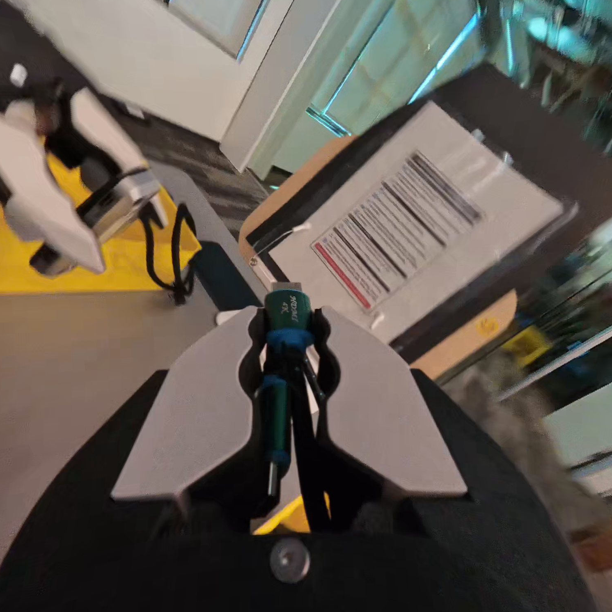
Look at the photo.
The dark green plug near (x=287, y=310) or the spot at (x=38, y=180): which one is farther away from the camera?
spot at (x=38, y=180)
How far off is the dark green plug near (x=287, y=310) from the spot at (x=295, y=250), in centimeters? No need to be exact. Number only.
35
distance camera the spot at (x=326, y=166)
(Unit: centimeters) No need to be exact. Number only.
48
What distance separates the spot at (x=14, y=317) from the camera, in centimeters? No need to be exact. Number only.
35
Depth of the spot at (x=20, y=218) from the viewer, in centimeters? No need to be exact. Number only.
18
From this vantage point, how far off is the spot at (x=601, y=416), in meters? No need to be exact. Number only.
3.58
